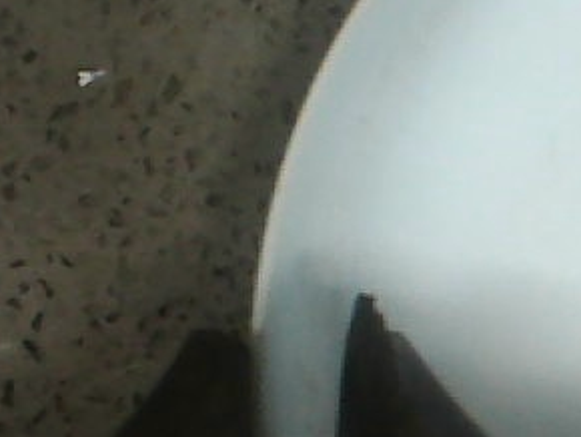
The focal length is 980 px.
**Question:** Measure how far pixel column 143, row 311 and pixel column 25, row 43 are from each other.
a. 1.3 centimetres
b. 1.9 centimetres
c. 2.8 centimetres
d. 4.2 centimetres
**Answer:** d

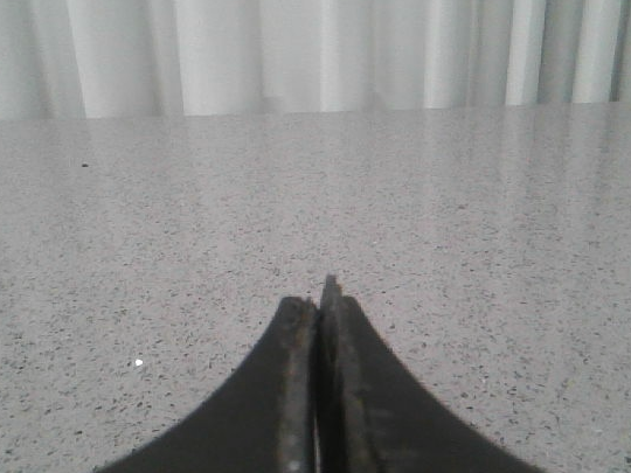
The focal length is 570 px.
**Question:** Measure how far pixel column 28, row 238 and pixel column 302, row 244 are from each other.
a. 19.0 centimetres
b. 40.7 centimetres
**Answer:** a

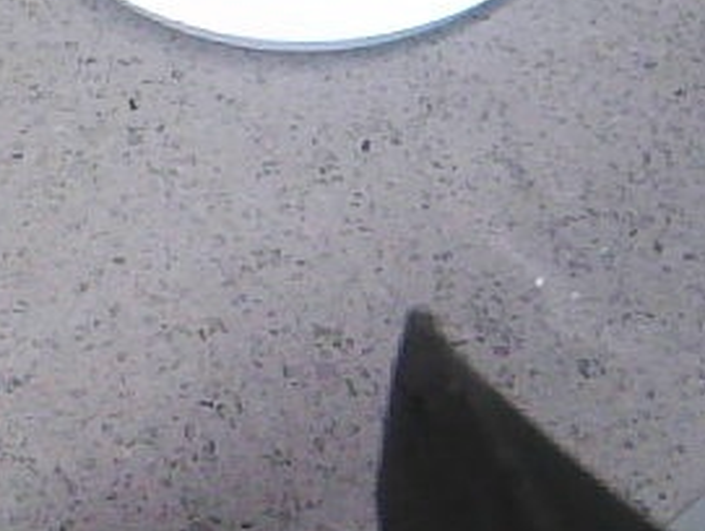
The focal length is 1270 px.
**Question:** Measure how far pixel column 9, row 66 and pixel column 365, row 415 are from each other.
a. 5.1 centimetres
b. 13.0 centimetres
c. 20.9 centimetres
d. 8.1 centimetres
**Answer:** b

